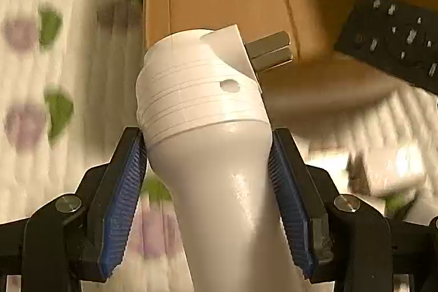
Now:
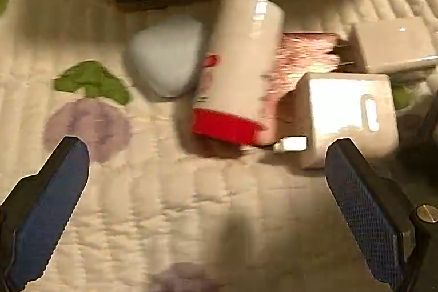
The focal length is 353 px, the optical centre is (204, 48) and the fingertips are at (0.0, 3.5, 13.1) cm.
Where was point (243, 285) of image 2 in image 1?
out of view
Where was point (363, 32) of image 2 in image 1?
[369, 156]
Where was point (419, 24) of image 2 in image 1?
[414, 144]
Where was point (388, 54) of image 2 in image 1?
[387, 177]
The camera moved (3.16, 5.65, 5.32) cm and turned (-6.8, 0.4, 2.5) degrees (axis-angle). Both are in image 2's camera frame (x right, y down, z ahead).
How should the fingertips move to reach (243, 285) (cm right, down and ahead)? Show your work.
Same point in image 1: out of view, so can't triangulate
Estimated depth ≈ 13.1 cm
Right of the camera ≈ 1.7 cm
Down from the camera ≈ 10.6 cm
From the fingertips = (right, down, depth) - fingertips = (1.7, 10.6, 13.1) - (0.0, 3.5, 13.1) = (1.7, 7.1, 0.0) cm
Between the fingers? no
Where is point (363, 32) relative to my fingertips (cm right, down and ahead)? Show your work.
Same point in image 1: (369, 156)
Lens distortion: too large to triangulate
Estimated depth ≈ 20.1 cm
Right of the camera ≈ 9.8 cm
Down from the camera ≈ -1.0 cm
From the fingertips = (right, down, depth) - fingertips = (9.8, -1.0, 20.1) - (0.0, 3.5, 13.1) = (9.8, -4.5, 7.0) cm
Between the fingers? no
